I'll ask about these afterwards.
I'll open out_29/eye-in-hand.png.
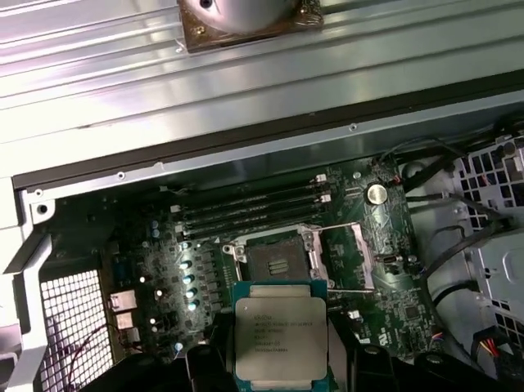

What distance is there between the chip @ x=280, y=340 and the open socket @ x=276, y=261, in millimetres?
182 millimeters

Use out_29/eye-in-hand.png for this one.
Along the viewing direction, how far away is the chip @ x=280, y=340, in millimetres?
144 millimeters

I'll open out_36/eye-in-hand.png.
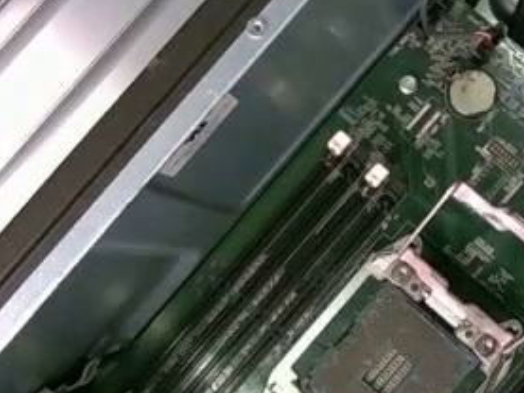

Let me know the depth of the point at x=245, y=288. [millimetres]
323 millimeters

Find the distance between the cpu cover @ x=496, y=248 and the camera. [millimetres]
307 millimeters

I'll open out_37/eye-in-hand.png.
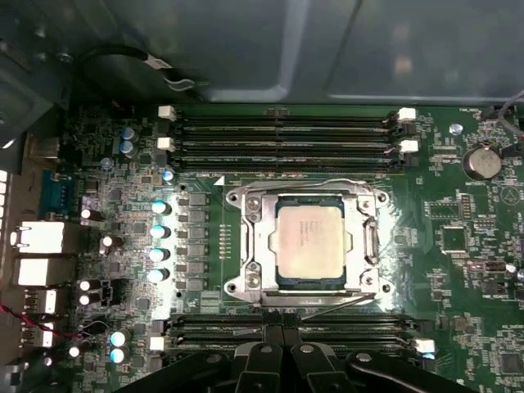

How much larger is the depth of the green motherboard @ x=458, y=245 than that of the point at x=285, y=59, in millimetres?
30 millimeters

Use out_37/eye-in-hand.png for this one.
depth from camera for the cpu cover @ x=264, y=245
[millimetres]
195 millimeters

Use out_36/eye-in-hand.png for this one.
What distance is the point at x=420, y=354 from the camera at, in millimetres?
306 millimeters

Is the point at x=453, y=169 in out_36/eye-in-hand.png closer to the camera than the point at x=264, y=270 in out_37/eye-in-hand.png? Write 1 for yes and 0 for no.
0

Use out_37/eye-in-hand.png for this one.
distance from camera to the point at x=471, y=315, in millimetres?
196 millimeters

